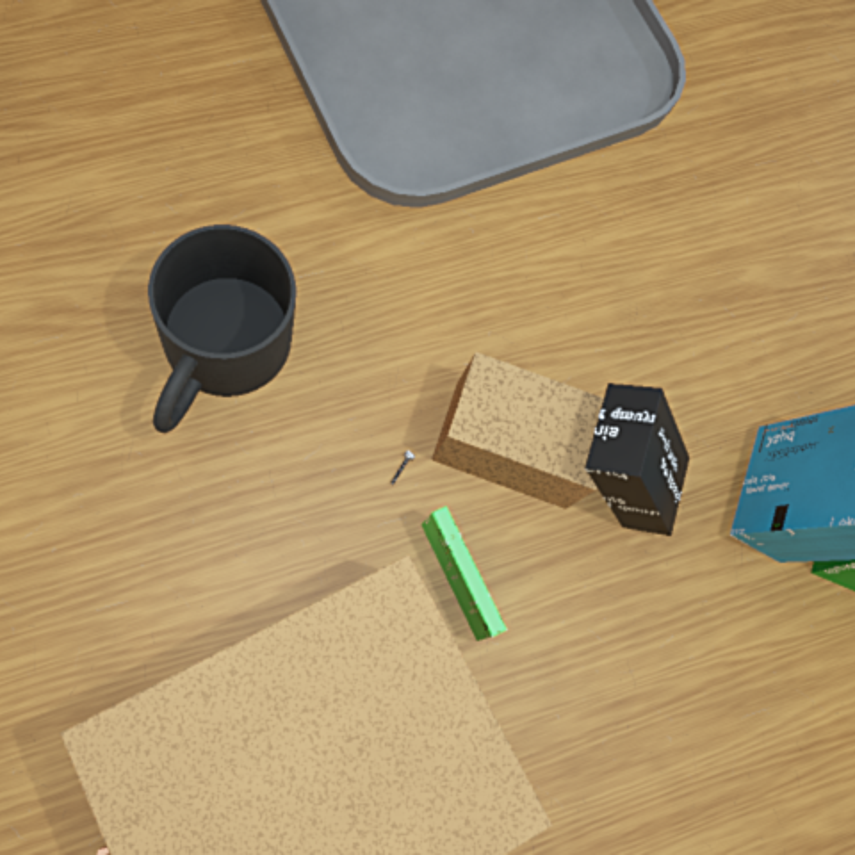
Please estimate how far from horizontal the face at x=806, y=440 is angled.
74 deg
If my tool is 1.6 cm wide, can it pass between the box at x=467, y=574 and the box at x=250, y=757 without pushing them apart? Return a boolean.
True
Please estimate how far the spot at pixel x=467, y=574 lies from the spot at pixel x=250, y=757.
15.3 cm
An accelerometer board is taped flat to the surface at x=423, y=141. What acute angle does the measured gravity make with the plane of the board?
90 deg
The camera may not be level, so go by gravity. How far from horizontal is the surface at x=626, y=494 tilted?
90 deg
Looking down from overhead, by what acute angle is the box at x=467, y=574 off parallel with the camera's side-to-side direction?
64 deg
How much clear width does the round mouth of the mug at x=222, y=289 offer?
7.7 cm
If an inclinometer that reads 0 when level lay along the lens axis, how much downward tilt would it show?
70 deg
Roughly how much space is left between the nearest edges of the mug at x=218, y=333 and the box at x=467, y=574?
12.9 cm
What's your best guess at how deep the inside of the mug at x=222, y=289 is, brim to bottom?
6.2 cm
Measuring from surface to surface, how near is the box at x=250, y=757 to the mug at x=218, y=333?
12.6 cm
